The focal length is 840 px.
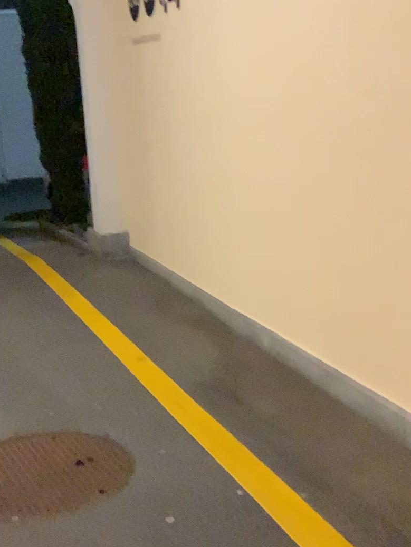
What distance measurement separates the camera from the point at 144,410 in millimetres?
3812

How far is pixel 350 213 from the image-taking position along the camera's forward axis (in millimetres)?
3563

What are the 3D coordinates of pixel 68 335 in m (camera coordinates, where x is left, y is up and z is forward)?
(0.81, -0.37, 4.91)

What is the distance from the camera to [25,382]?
4213 mm

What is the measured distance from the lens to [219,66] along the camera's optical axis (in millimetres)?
4705

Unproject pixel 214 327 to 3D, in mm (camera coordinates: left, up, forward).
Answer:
(-57, -322, 4968)

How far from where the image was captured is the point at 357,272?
3563mm

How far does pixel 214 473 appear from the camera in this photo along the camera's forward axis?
316 cm

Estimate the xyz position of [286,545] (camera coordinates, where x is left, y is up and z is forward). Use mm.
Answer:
(-256, -861, 2648)

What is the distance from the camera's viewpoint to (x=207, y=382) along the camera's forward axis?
4091 mm

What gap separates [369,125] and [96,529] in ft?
6.02

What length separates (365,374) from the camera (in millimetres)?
3636

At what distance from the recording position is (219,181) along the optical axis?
4.92 meters
